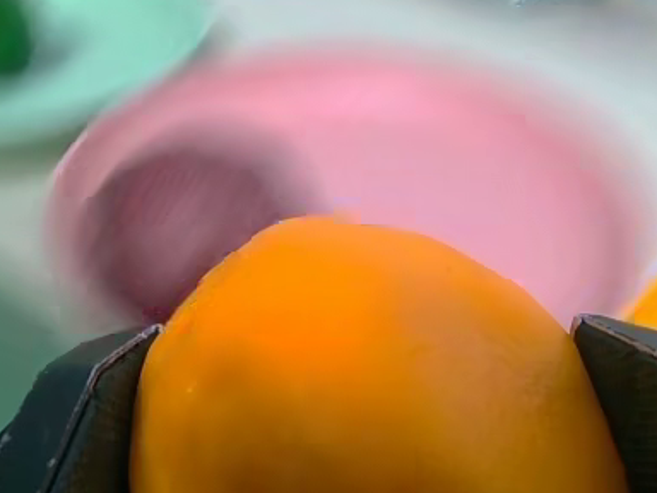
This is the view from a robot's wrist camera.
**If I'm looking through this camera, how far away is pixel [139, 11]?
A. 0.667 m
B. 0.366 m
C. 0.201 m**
B

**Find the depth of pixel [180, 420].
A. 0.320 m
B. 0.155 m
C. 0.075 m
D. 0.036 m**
C

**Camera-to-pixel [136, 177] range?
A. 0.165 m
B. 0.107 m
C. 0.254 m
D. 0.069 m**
C

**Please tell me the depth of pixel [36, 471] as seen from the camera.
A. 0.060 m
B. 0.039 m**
A

